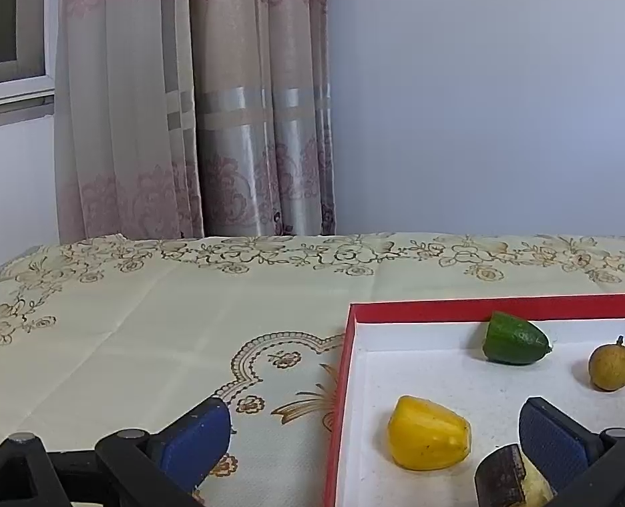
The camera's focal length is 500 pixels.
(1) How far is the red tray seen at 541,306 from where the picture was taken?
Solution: 31.5 cm.
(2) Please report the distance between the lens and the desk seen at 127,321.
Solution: 40.1 cm.
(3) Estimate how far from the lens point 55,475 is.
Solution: 8.0 cm.
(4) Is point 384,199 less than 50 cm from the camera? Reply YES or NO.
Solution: NO.
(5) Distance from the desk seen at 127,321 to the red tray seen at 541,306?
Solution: 32.6 cm.
